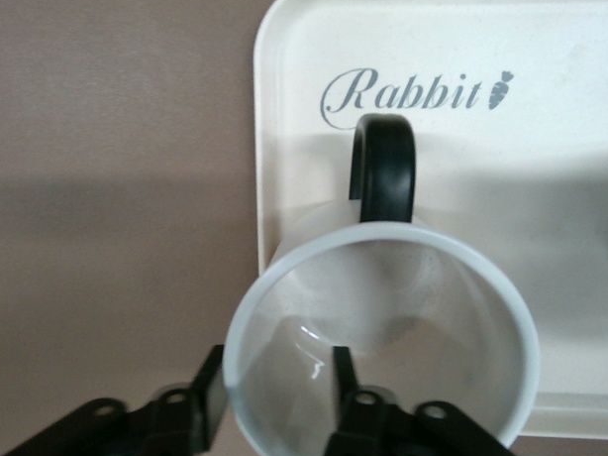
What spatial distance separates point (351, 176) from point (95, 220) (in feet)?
0.447

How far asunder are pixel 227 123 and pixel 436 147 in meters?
0.100

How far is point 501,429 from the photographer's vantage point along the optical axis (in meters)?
0.124

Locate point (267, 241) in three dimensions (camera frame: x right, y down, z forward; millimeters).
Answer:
(-18, 7, 189)

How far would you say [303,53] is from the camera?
0.173 meters

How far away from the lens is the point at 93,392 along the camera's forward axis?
0.225 metres

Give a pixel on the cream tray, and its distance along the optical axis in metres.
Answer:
(568, 171), 0.178 metres

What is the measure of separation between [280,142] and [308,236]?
90 millimetres

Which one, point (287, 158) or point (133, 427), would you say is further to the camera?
point (287, 158)

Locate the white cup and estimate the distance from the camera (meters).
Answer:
(410, 291), 0.193 meters

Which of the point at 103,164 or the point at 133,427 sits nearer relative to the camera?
the point at 133,427

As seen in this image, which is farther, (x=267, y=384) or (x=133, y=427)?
(x=267, y=384)

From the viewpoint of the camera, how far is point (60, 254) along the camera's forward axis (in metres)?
0.207

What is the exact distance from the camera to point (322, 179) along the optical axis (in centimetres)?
18.5

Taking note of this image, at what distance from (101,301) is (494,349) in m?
0.197

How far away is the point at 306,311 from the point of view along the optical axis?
198 millimetres

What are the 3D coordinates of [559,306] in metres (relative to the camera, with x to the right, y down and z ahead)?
(0.131, 0.040, 0.194)

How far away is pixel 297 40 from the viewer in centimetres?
17.1

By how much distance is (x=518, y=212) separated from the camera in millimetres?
184
